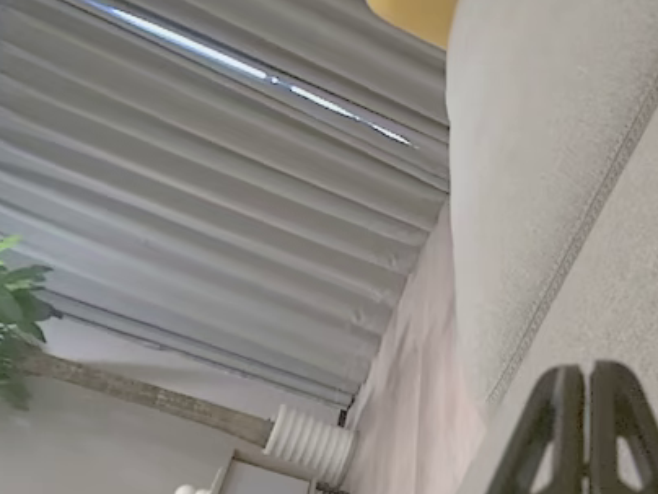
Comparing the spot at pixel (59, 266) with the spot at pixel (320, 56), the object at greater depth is the spot at pixel (59, 266).
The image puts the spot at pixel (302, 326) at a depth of 4.25m.
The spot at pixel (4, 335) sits 3.59m from the camera.
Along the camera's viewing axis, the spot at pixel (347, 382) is 4.32m out.
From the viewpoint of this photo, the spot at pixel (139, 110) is 3.95m away.
